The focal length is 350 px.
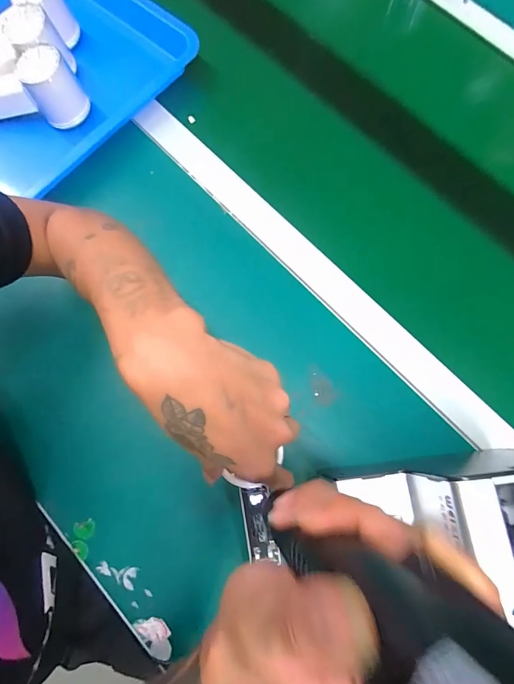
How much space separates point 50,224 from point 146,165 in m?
0.185

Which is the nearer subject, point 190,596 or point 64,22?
point 190,596

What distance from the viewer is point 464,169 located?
488 millimetres

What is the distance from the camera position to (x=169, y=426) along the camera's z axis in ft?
0.644

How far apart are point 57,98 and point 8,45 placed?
0.073 metres

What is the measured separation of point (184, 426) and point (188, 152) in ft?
1.245

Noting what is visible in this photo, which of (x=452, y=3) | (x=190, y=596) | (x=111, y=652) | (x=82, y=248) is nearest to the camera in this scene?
(x=82, y=248)

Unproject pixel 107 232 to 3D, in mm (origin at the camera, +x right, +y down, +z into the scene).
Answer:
(-117, -83, 273)

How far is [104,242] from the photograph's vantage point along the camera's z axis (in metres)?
0.266

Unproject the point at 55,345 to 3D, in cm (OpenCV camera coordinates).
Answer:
(-22.6, 0.6, 38.2)

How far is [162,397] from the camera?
0.606ft

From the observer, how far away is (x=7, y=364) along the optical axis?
0.367 metres

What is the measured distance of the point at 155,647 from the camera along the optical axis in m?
0.286

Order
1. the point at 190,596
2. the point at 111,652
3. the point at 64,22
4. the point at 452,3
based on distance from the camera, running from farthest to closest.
the point at 452,3, the point at 64,22, the point at 111,652, the point at 190,596

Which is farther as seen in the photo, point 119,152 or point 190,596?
point 119,152

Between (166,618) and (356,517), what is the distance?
260 mm

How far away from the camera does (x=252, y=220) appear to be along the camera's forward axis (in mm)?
410

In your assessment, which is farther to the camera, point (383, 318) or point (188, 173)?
point (188, 173)

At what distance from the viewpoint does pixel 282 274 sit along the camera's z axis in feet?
1.313

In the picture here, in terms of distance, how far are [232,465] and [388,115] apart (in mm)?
510

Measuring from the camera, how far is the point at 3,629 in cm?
25.6

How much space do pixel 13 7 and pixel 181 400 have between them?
53.9 cm

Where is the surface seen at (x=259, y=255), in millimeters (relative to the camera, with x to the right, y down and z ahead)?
(2, -97, 407)
